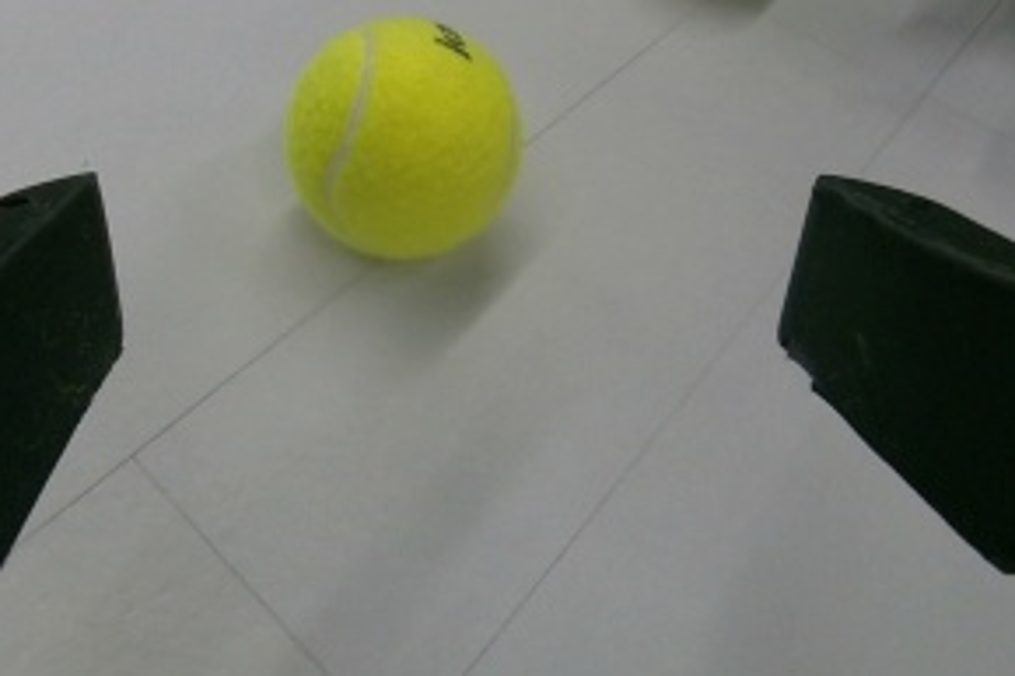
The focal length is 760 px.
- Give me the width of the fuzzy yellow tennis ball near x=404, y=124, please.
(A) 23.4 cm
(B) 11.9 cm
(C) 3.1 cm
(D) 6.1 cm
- D
